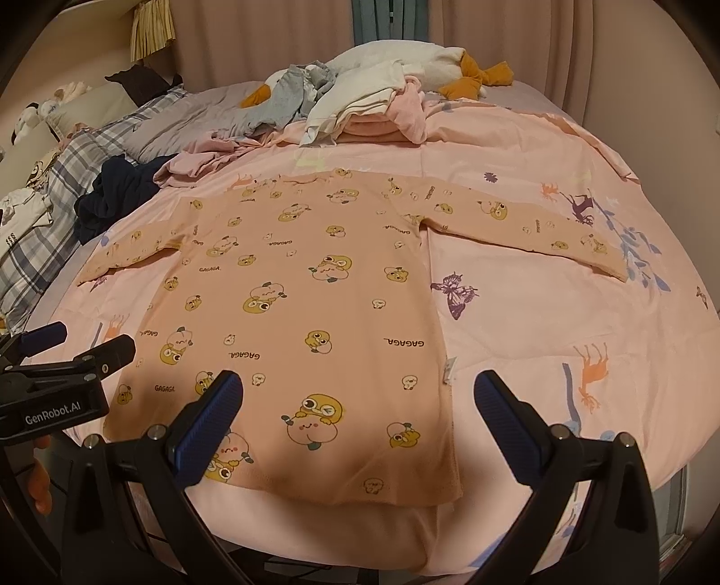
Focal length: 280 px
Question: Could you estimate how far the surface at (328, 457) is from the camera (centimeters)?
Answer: 17.9

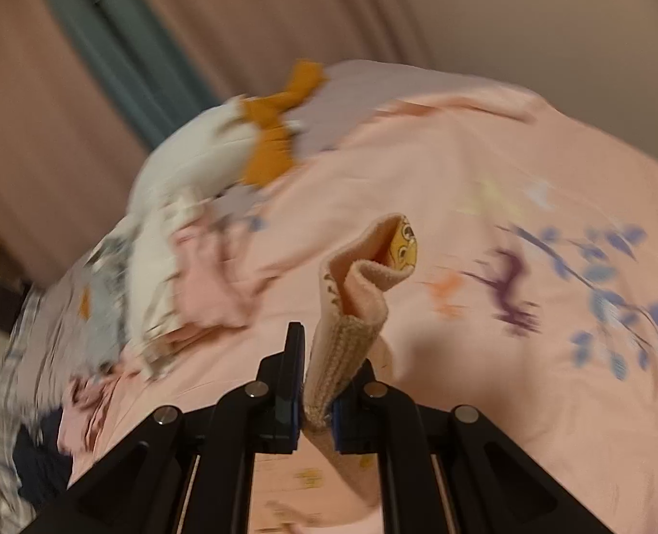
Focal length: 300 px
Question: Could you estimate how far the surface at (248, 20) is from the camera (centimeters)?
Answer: 77.0

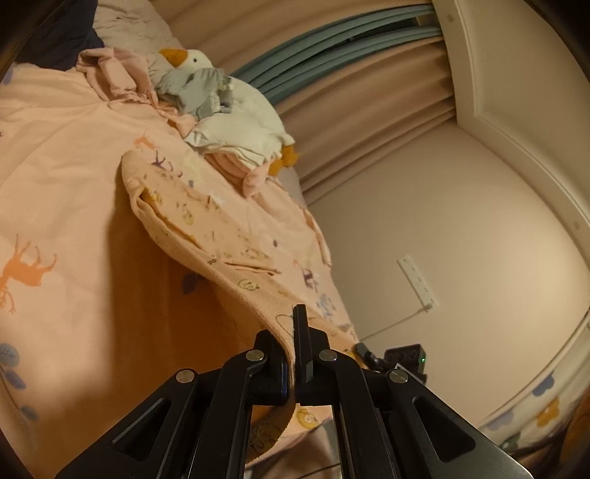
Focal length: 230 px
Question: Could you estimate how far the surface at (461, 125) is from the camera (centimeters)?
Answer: 147.1

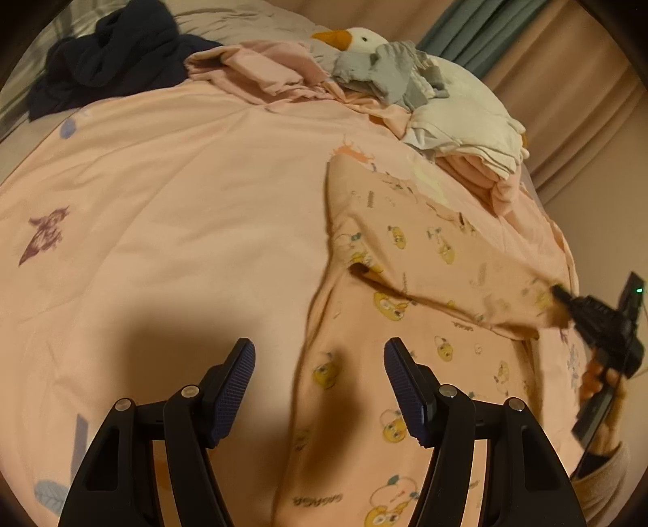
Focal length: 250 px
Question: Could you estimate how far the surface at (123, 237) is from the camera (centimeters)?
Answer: 12.7

